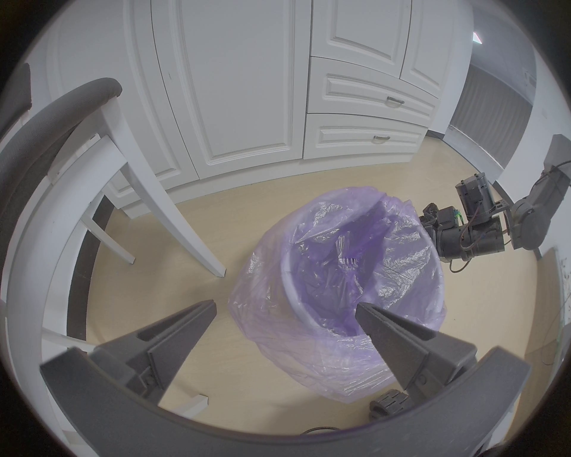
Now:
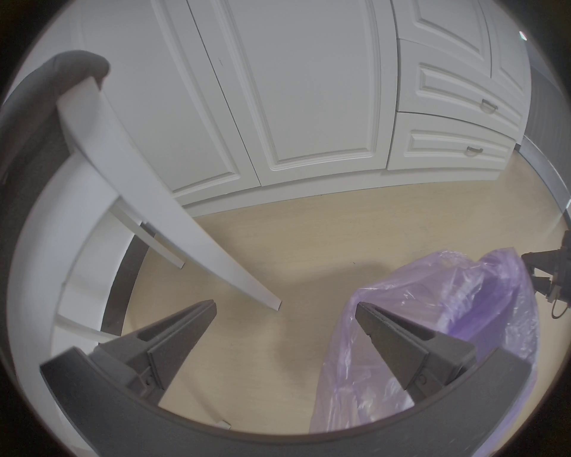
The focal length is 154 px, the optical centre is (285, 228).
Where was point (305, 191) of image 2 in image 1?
[237, 181]
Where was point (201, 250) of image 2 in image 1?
[164, 203]
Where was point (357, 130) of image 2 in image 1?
[275, 129]
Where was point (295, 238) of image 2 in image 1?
[232, 219]
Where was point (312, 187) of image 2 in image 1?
[243, 178]
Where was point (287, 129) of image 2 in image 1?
[219, 130]
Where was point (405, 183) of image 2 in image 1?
[321, 169]
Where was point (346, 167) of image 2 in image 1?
[269, 159]
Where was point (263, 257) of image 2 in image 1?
[206, 238]
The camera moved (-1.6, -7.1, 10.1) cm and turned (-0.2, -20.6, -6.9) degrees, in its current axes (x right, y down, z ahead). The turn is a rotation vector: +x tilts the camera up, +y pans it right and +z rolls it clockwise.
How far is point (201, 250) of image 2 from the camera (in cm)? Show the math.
Same point in image 1: (164, 203)
Lens distortion: too large to triangulate
Estimated depth ~ 12.5 cm
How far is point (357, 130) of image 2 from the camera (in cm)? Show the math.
Same point in image 1: (275, 129)
Lens distortion: too large to triangulate
Estimated depth ~ 33.0 cm
